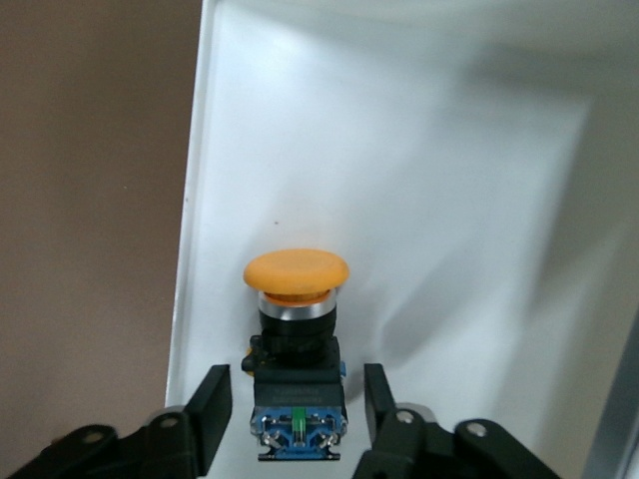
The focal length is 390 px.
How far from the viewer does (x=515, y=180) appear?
17.3 cm

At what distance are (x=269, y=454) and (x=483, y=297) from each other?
118 millimetres

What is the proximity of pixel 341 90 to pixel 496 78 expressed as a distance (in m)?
0.067

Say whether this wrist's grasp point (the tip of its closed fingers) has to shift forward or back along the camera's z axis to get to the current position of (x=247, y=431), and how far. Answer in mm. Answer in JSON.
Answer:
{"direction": "forward", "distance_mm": 30}

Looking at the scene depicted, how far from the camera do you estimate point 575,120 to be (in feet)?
0.548

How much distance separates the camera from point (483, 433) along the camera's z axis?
0.103m

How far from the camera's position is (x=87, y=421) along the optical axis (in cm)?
41.2

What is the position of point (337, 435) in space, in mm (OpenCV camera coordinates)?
(6, 74, 145)

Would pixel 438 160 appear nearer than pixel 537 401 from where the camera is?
Yes

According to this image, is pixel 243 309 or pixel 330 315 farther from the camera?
pixel 243 309

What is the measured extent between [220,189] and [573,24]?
16.1 centimetres

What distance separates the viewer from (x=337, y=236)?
17.8 cm

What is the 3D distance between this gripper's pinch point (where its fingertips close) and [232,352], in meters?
0.044

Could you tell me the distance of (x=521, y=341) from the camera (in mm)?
188

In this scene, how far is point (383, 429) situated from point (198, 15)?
35.3cm

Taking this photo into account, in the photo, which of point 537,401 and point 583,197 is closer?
point 583,197

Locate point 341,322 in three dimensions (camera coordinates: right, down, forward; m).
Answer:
(0.009, 0.039, 0.184)

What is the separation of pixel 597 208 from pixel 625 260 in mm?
27

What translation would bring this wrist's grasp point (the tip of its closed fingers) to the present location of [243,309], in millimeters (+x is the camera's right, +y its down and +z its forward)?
(-27, -26, 23)

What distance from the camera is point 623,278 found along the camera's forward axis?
0.173 meters

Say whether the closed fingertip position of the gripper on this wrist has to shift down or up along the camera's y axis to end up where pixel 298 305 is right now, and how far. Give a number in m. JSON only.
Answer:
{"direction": "up", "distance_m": 0.034}

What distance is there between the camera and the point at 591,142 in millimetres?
168

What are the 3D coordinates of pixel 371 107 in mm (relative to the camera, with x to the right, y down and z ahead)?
(22, -58, 168)

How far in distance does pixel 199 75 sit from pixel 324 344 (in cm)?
12.3

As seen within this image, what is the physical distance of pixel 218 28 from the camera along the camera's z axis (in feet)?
0.529
